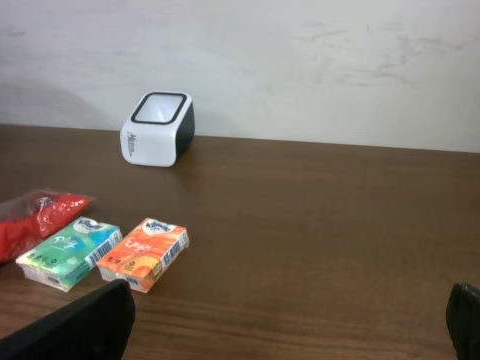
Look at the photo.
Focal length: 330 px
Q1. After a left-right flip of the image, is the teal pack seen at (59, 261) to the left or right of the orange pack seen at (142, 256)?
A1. right

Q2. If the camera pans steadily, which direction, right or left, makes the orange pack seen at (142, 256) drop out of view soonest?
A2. right

